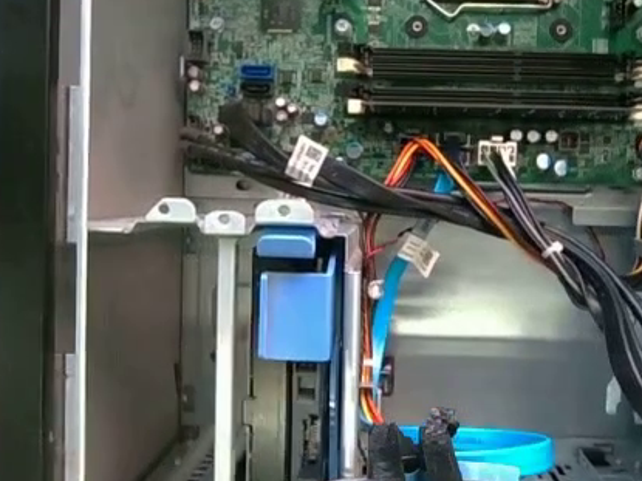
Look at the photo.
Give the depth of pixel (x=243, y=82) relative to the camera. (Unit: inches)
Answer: 12.5
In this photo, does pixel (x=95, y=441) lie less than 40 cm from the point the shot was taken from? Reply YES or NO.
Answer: YES
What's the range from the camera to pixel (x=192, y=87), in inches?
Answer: 12.5
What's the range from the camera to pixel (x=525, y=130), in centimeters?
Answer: 30.4
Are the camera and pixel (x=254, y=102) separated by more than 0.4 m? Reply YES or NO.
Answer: NO
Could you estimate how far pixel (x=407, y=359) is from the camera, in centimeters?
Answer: 34.1
